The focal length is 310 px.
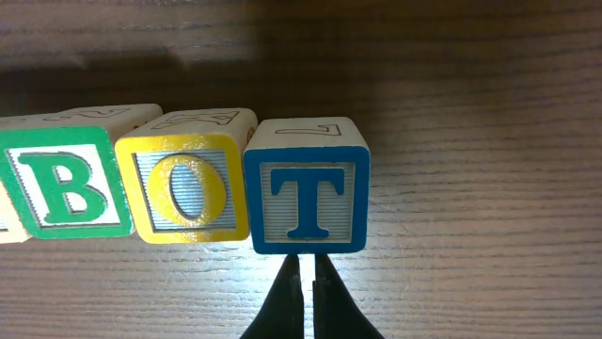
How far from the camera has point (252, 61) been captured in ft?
0.305

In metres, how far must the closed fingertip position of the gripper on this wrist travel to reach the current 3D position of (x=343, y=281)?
0.034

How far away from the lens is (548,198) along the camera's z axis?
107 mm

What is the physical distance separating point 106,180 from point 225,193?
0.029 meters

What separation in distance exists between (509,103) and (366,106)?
4.5cm

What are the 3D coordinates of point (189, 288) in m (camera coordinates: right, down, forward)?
(-0.045, 0.050, 0.125)

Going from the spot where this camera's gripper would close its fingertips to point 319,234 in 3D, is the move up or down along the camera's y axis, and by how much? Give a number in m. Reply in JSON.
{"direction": "up", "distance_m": 0.018}

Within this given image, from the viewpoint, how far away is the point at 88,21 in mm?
90

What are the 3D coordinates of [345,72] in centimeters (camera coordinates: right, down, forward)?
(1.5, -2.9, 9.3)

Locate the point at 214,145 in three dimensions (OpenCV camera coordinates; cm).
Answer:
(-1.9, -0.5, 7.1)

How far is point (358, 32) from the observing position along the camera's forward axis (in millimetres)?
89

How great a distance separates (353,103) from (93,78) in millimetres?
83

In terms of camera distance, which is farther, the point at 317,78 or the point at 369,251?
the point at 369,251

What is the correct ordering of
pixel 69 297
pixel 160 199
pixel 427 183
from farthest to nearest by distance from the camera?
pixel 69 297, pixel 427 183, pixel 160 199

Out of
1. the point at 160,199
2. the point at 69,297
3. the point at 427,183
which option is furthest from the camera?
the point at 69,297

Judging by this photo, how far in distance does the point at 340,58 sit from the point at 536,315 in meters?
0.133

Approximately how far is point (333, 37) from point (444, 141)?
0.049 metres

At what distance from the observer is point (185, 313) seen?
5.13 inches

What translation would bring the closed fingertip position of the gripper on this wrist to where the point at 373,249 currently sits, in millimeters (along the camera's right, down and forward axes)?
(29, -4, 21)

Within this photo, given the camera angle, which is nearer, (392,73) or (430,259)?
(392,73)

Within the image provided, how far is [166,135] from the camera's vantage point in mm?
71

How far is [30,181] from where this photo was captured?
0.075 meters

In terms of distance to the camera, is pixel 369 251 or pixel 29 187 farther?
pixel 369 251

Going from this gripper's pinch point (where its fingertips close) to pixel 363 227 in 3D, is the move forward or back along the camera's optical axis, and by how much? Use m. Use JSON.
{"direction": "back", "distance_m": 0.017}

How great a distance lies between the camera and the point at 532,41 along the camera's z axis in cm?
8.9

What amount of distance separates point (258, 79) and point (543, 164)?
0.099 meters

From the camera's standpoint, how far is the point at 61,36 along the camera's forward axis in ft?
0.300
